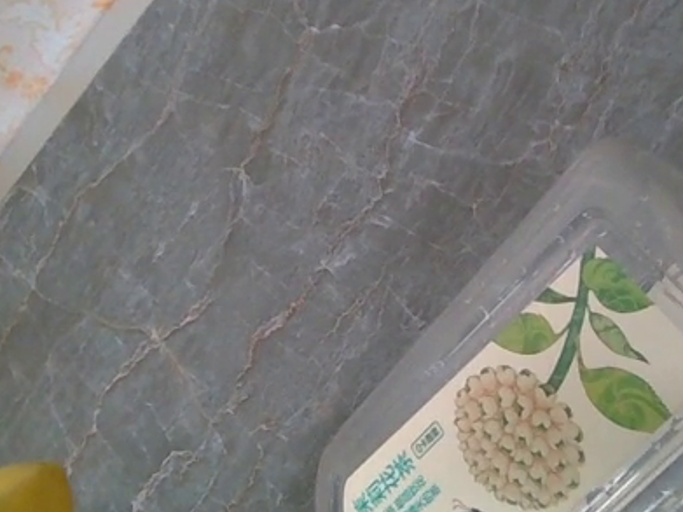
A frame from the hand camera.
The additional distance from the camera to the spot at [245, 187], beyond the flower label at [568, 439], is 127 millimetres.
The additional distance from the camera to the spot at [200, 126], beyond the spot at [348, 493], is 109 millimetres.
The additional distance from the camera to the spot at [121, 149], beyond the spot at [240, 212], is 37 millimetres.
